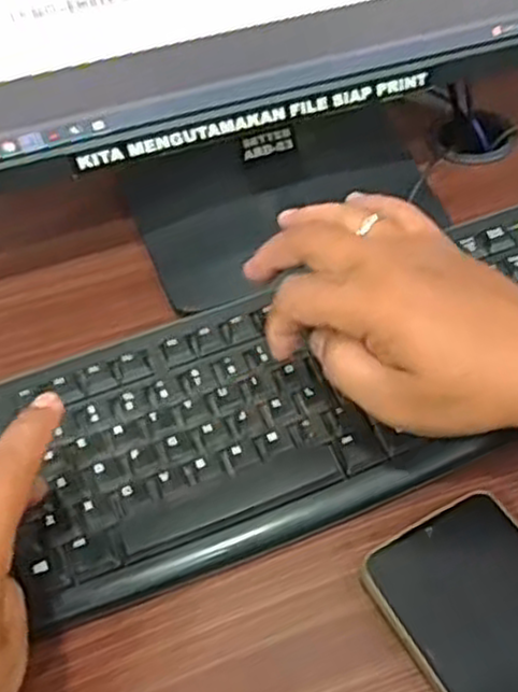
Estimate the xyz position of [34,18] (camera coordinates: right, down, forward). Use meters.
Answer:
(-0.106, -0.157, 0.420)

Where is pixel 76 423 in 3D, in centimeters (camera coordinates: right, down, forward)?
(-9.4, 4.2, 42.7)

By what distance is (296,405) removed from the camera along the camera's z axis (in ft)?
1.35

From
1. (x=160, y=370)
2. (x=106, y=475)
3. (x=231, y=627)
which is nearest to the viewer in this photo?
(x=231, y=627)

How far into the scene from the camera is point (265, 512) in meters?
0.39

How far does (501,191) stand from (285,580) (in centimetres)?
32.9

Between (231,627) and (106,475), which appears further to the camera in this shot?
(106,475)

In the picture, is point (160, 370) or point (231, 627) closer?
point (231, 627)

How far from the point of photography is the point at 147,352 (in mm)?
453

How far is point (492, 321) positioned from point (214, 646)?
19.1cm

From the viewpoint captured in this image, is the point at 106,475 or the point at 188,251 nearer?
the point at 106,475

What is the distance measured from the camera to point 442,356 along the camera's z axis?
31.6 centimetres

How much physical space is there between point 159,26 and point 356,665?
335 mm

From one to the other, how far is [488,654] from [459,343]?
0.14 meters

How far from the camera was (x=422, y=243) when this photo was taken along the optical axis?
36.1 cm

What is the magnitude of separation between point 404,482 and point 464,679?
10.0 cm

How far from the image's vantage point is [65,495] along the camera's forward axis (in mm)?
398

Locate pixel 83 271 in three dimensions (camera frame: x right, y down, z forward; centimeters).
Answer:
(-11.3, -4.7, 54.6)

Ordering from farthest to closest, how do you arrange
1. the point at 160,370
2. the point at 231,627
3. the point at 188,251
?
the point at 188,251
the point at 160,370
the point at 231,627

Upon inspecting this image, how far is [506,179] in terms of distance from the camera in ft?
1.80

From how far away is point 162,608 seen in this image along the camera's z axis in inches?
14.47

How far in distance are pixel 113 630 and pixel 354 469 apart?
13.7cm

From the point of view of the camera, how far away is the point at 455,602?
1.093 ft
